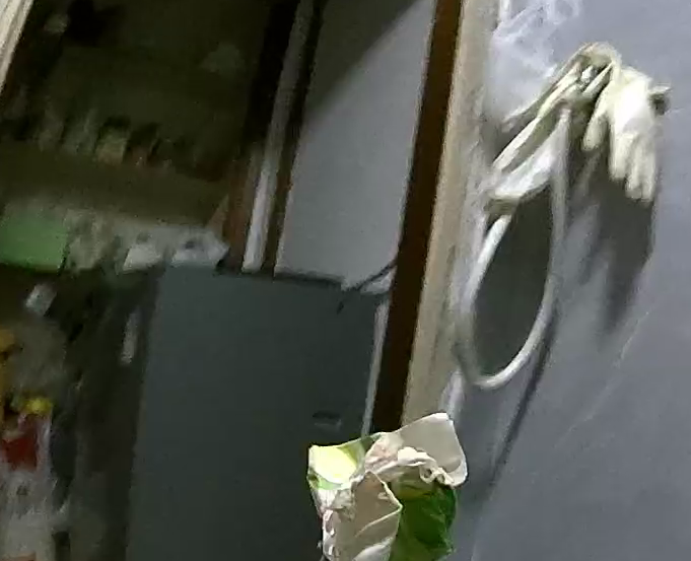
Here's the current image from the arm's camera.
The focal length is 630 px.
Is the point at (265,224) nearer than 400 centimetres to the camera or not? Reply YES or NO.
YES

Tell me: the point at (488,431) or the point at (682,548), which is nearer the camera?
the point at (682,548)

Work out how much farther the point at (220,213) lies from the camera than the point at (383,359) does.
107.5 centimetres

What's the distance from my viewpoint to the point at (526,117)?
88.1 centimetres

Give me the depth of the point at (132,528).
100.6 centimetres

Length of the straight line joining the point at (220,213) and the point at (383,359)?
123.4 centimetres

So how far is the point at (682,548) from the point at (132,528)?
89.8 centimetres

